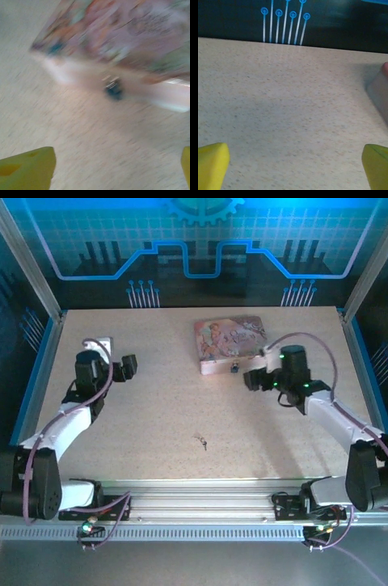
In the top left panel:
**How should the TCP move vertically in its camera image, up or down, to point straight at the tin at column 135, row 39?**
up

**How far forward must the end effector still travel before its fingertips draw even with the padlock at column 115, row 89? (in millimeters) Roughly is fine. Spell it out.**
one hundred thirty-seven millimetres

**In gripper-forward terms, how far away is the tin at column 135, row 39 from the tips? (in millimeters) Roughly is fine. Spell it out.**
one hundred forty-nine millimetres

